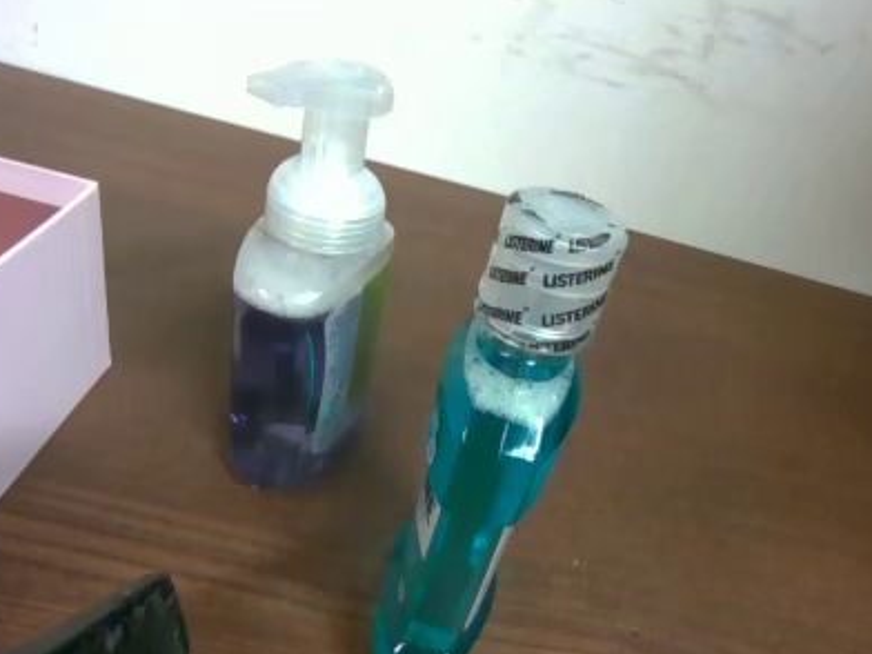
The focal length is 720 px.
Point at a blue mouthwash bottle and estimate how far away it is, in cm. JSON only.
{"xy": [508, 388], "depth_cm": 18.5}
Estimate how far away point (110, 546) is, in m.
0.264
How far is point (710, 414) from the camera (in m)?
0.443
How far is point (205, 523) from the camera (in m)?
0.282
